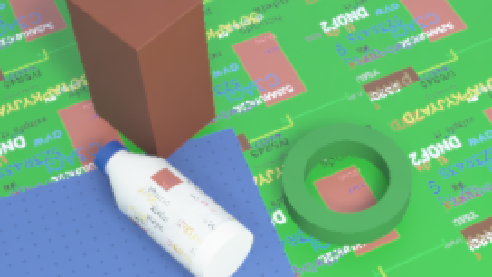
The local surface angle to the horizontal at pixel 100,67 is 90°.
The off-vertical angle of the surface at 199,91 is 0°.
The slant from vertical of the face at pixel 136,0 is 90°.
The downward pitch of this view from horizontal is 55°.
